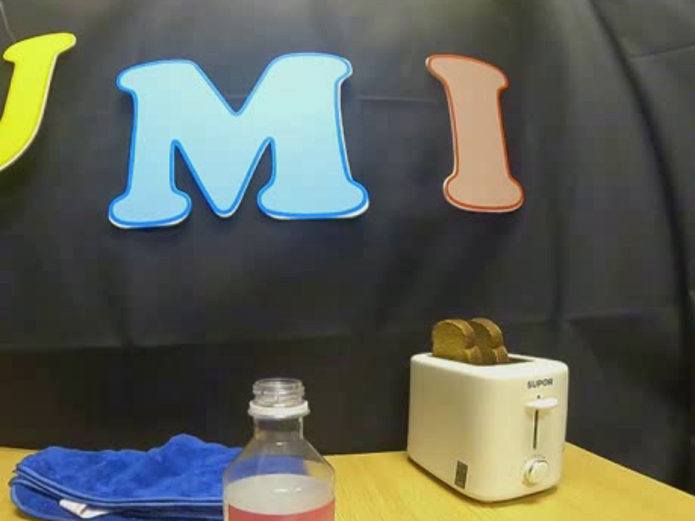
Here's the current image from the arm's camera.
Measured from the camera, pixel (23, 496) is 35 cm away.
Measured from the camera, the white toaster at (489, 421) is 45 cm away.
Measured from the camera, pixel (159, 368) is 60 cm away.
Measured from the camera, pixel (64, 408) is 57 cm away.
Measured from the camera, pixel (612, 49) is 80 cm away.
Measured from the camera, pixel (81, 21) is 67 cm away.
